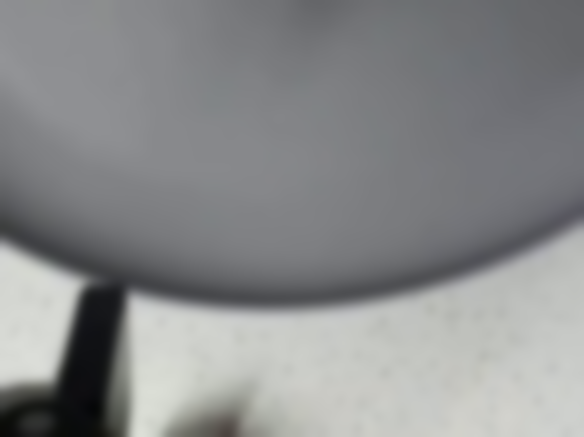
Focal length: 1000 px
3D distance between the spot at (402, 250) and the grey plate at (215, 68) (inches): 3.0
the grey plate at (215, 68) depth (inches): 10.3
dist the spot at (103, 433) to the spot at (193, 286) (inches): 6.8
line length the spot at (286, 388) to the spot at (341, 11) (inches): 5.2
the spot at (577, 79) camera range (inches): 10.8
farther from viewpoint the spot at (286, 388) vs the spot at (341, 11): spot at (286, 388)
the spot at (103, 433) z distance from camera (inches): 4.3
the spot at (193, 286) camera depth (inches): 11.1
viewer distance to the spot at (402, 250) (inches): 11.3
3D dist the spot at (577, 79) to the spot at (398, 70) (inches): 1.9
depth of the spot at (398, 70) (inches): 10.6
